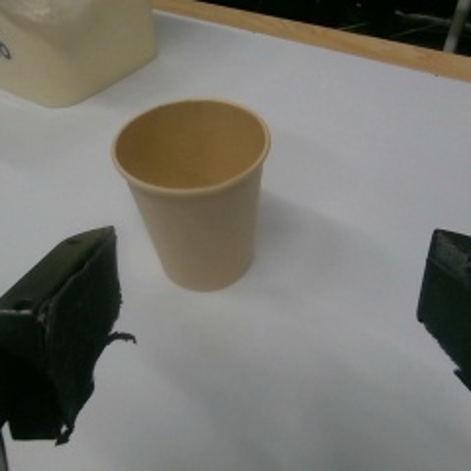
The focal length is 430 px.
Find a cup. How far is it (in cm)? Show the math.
Pixel: (191, 146)
Edges: (171, 104), (248, 267)
Apparent size = sqrt((248 - 171)^2 + (267 - 104)^2) = 180 px
Actual size: about 9.6 cm
Distance from the camera = focal length * actual size / apparent size = 430 * 9.6 / 180 = 22.9 cm
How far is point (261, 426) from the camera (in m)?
0.19
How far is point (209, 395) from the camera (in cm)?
19.9
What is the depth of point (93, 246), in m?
0.09
